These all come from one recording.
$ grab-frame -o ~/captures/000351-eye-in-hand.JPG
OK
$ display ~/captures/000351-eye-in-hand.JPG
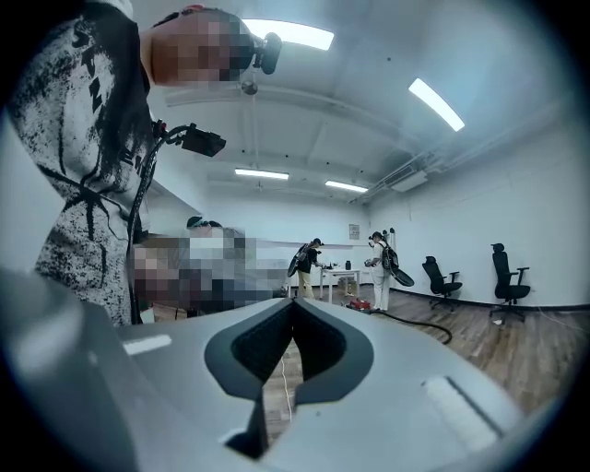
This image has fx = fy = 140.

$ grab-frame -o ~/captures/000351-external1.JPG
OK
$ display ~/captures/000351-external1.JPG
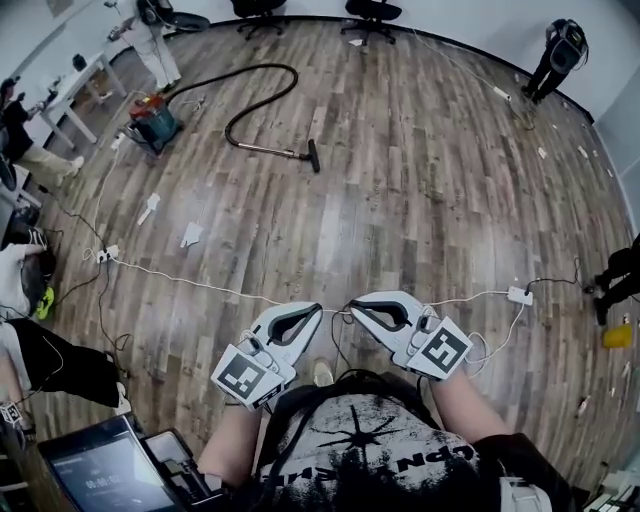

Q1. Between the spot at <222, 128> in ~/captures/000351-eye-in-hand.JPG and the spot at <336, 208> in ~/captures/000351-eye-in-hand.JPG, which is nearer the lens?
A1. The spot at <222, 128> in ~/captures/000351-eye-in-hand.JPG, I think.

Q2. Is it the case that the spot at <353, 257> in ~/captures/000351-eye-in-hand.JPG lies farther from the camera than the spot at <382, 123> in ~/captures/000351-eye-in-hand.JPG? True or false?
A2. True

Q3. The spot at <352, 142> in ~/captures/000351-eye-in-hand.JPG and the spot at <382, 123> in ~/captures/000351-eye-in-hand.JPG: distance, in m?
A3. Close to 0.68 m.

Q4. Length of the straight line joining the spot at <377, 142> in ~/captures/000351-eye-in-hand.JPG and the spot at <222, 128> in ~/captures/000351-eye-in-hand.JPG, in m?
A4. Best guess: 3.12 m.

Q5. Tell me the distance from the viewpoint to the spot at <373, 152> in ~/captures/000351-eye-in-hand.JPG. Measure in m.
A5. Its depth is about 2.55 m.

